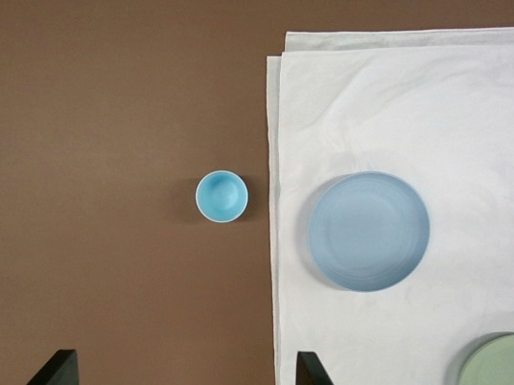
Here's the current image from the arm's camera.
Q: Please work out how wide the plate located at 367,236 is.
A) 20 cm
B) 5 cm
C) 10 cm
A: A) 20 cm
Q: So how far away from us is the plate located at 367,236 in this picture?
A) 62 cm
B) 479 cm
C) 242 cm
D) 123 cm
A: A) 62 cm
